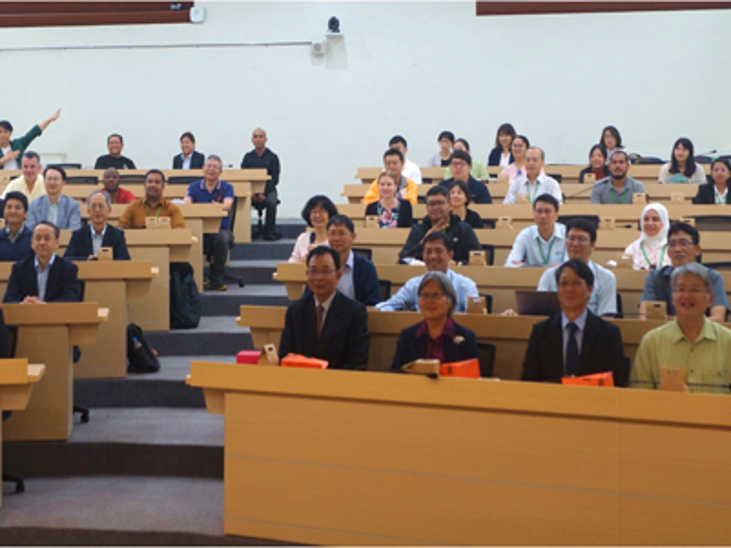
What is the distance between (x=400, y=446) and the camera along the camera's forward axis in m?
3.01

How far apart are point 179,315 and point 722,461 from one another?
3422 mm

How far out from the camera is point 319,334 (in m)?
3.82

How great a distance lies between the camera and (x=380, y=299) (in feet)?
15.6

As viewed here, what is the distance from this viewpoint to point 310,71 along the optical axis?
10118 mm

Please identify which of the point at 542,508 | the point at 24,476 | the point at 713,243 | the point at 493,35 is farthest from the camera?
the point at 493,35

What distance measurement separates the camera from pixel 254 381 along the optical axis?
10.4 feet

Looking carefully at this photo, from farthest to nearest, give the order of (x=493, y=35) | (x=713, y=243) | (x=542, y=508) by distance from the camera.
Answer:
(x=493, y=35) → (x=713, y=243) → (x=542, y=508)

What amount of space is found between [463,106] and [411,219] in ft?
13.5

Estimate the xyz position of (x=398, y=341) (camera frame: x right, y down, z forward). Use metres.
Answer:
(0.11, 0.24, 3.70)

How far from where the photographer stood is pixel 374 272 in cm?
467

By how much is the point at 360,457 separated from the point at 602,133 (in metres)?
6.90

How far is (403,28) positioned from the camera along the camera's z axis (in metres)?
10.1

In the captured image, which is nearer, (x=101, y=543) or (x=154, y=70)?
(x=101, y=543)

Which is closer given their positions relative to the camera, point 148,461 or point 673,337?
point 673,337

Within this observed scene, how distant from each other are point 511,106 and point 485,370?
675cm

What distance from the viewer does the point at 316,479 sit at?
310cm

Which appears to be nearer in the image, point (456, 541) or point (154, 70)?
point (456, 541)

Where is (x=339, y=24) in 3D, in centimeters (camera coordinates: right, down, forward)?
(-25, -239, 1007)

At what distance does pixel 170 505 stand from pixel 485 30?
737 cm

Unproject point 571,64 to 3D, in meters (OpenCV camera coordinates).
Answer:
(1.91, -1.95, 10.00)

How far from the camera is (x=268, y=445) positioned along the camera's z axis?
10.4 feet

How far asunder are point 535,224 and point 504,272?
119 centimetres
